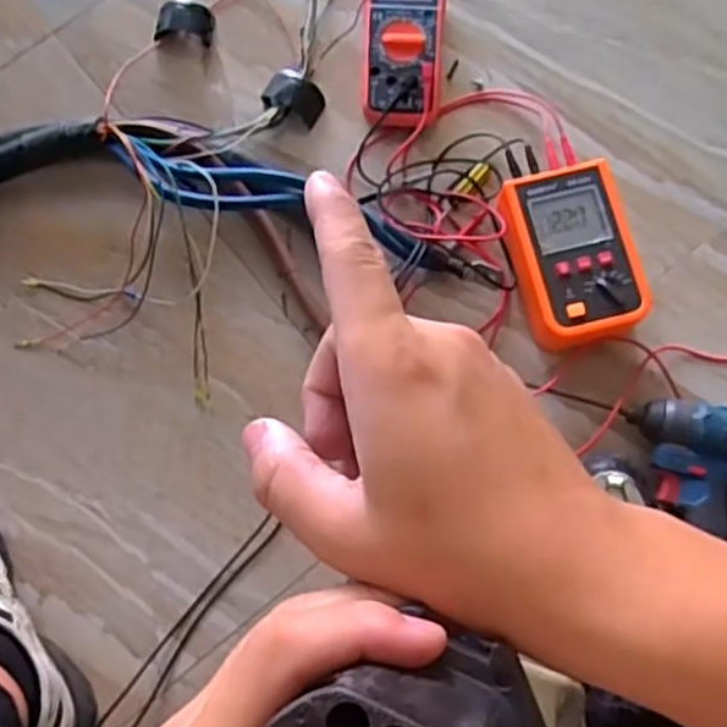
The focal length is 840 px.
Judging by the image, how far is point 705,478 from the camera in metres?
0.740

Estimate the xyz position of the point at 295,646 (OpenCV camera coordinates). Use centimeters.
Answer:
(-1.7, 7.0, 20.8)

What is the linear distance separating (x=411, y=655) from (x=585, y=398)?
621 mm

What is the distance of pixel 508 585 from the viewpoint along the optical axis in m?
0.223

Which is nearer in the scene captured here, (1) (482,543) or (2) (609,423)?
(1) (482,543)

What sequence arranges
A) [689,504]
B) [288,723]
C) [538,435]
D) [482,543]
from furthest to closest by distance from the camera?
[689,504] > [538,435] > [482,543] > [288,723]

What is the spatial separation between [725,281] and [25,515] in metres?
0.714

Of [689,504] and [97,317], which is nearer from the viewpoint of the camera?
[689,504]

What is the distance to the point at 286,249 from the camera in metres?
0.827

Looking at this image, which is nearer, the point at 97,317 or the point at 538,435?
the point at 538,435

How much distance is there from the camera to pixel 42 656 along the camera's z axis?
0.705 m

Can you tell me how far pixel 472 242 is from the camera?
2.726 feet

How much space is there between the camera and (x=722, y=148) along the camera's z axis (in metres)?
0.876

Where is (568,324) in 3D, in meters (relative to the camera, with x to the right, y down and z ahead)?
(0.187, -0.036, 0.764)

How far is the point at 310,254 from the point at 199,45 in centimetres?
27.0

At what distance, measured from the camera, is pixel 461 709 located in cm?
20.2

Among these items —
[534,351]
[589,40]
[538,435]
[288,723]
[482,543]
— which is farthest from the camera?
[589,40]

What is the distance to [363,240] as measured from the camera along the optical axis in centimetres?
26.2

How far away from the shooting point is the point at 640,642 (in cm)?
21.6

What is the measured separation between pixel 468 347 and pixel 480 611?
0.247ft

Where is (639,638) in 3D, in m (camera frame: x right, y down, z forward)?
(0.071, 0.071, 0.216)

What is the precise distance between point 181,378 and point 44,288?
169 millimetres

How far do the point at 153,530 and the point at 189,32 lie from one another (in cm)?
52.3
